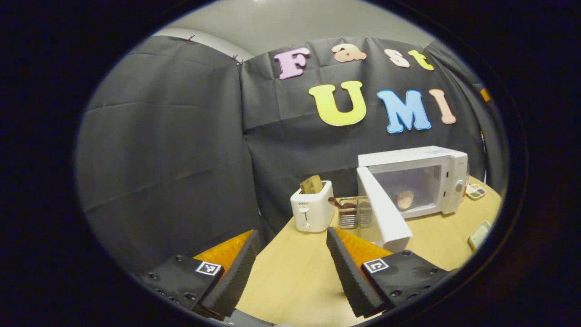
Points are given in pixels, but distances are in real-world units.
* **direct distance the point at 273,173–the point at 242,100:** 64 centimeters
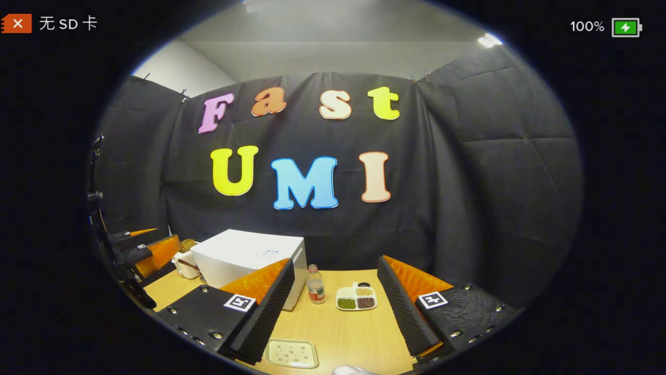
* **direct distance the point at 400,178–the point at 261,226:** 83 centimeters
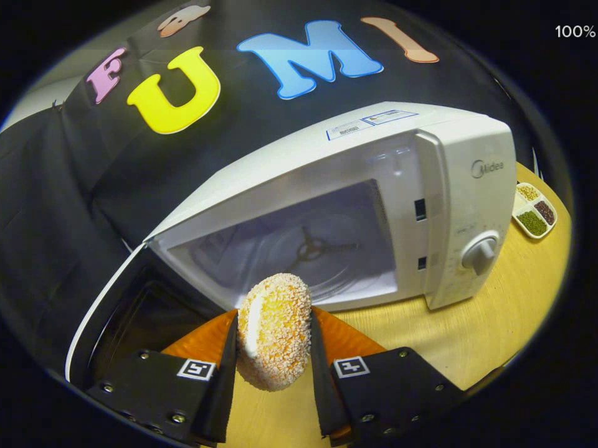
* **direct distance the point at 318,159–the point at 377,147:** 4 centimeters
